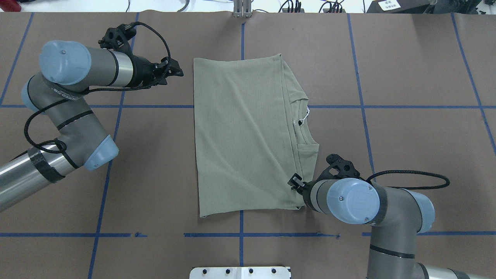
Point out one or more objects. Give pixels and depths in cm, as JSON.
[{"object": "red water bottle", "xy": [7, 6], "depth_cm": 112.1}, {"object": "aluminium frame post", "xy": [241, 8], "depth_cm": 99.0}]
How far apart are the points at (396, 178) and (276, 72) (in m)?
0.510
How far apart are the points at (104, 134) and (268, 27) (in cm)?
71.6
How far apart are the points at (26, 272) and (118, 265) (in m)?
0.234
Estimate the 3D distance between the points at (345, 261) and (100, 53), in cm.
76.9
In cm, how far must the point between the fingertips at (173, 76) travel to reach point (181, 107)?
14.5
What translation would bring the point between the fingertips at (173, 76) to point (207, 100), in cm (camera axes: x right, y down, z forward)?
7.9, 5.1, 12.2
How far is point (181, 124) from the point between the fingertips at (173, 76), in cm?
16.7
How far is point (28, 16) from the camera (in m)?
1.027
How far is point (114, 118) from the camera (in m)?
0.883
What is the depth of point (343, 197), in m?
0.455
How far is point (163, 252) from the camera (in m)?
0.737
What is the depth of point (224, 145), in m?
0.838
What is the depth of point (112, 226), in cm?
76.1
